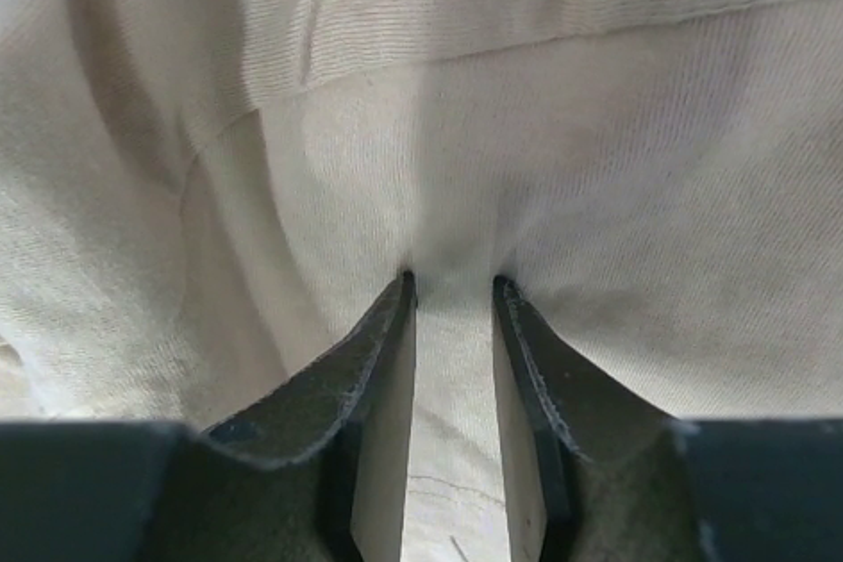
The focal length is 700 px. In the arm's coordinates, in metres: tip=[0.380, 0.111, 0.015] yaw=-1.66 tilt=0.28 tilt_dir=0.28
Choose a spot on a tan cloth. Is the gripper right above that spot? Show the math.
Tan cloth: at (692, 72)
Spot straight below the gripper: (452, 297)
Error right in the picture ≈ 0.037 m
Error up in the picture ≈ 0.059 m
Picture right, in the arm's axes = (cos(yaw), sin(yaw)) = (cos(-1.66), sin(-1.66)) = (-0.089, -0.996)
Picture up, in the arm's axes = (-sin(yaw), cos(yaw)) = (0.996, -0.089)
Move = error right × picture right + error up × picture up = 0.037 × (-0.089, -0.996) + 0.059 × (0.996, -0.089) = (0.055, -0.042) m
Goal = tip + move = (0.380, 0.111) + (0.055, -0.042) = (0.435, 0.069) m
Distance to move = √(0.055² + (-0.042)²) = 0.069 m
Lined up (within 0.02 m)? 0.069 ≥ 0.02, so no
